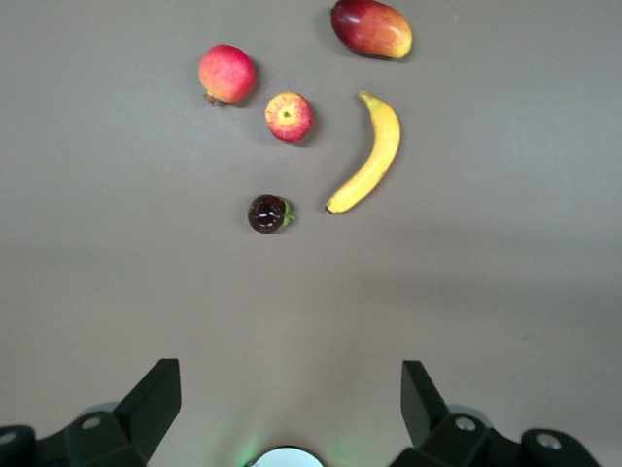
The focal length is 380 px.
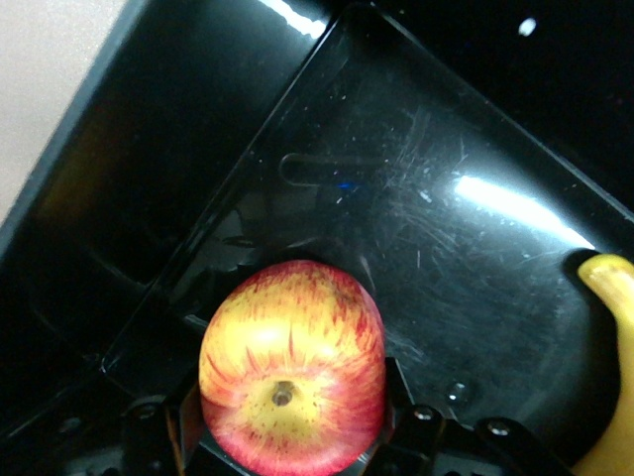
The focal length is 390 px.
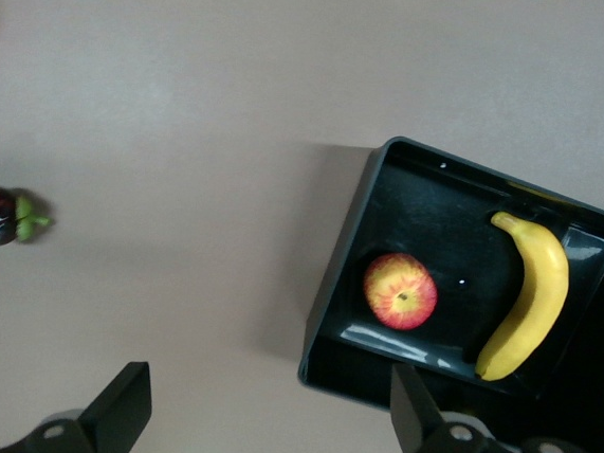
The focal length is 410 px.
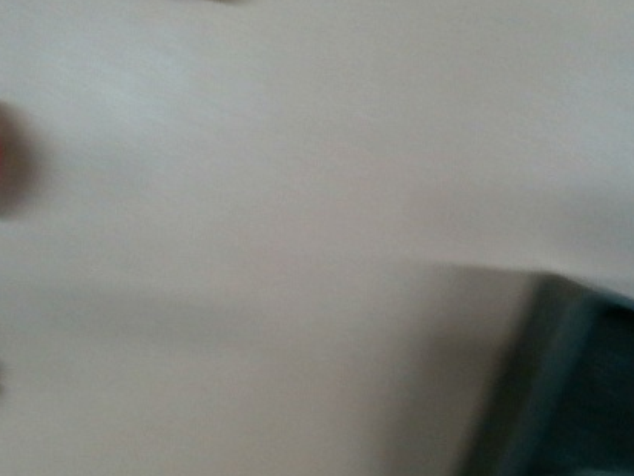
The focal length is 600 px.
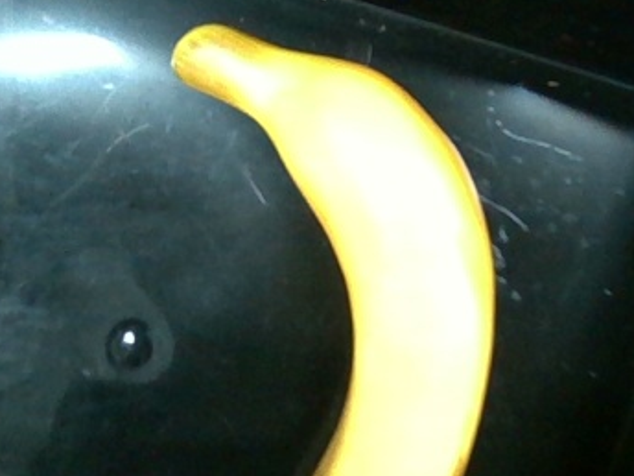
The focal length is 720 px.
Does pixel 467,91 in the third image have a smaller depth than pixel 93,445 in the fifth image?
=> no
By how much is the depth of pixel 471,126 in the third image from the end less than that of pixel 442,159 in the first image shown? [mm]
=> 161 mm
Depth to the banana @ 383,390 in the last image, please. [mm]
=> 165 mm
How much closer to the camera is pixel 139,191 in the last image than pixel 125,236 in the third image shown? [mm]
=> 249 mm
